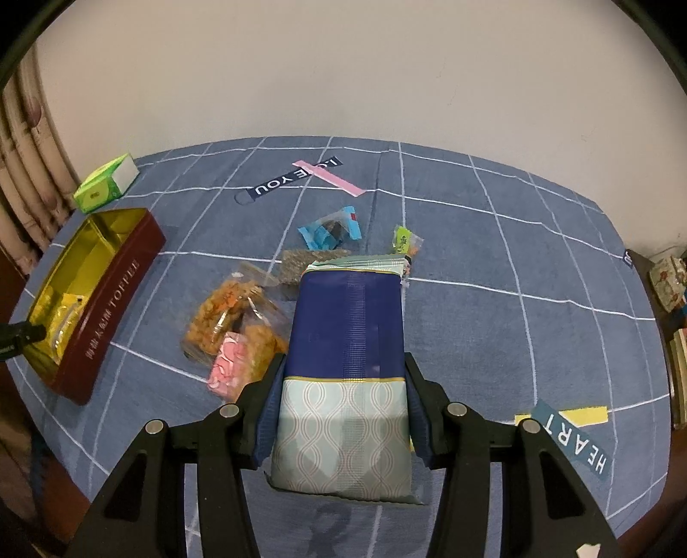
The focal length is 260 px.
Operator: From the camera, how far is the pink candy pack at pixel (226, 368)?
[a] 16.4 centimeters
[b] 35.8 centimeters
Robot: [a]
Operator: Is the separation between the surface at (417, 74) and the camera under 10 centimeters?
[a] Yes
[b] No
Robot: [b]
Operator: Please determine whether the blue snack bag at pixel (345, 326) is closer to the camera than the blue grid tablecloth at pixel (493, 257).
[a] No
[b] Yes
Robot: [b]
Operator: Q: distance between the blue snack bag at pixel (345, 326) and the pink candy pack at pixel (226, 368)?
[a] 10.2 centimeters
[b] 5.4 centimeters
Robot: [a]
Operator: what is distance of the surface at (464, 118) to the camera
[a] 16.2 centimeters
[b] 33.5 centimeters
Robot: [b]
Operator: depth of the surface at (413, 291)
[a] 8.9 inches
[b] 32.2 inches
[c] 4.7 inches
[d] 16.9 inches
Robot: [a]
